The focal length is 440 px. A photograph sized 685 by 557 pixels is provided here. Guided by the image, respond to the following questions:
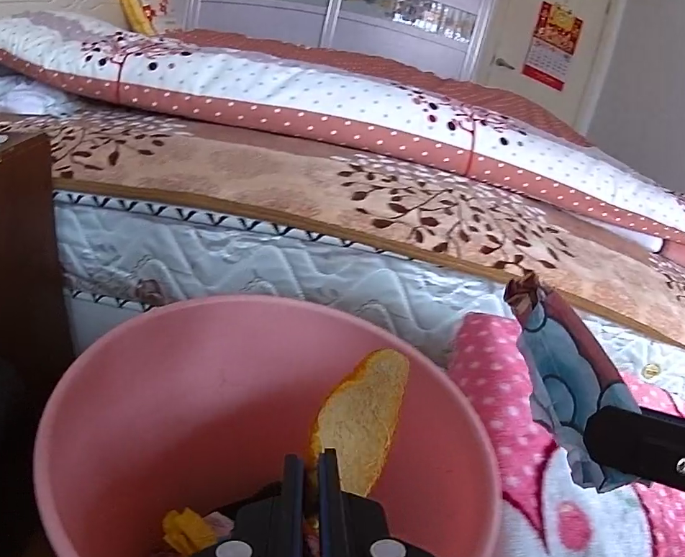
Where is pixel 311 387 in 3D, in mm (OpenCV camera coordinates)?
(-21, 74, 295)

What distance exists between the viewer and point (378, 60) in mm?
1604

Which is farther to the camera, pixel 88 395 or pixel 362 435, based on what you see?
pixel 88 395

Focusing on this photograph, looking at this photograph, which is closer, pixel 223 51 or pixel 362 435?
pixel 362 435

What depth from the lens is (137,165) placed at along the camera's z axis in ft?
1.75

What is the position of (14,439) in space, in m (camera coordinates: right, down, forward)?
(-0.346, 0.156, 0.349)

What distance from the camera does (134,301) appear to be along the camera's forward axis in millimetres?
582

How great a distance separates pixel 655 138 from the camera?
2262mm

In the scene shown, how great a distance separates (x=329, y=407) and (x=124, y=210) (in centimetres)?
49.3

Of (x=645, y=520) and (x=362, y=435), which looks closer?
(x=362, y=435)

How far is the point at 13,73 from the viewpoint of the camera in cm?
66.4

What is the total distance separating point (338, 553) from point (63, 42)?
0.91 metres

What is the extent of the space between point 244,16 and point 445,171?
228.4cm

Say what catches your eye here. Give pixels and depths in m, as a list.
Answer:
- bed [379, 215]: 0.546 m
- yellow scrap [186, 528]: 0.258 m
- wrapper [559, 373]: 0.135 m
- yellow peel [365, 417]: 0.136 m
- pink bin [106, 453]: 0.203 m

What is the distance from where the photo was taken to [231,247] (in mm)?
551

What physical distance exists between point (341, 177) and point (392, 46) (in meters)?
2.25

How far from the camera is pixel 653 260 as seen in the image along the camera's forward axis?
755mm

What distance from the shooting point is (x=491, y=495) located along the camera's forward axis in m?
0.18
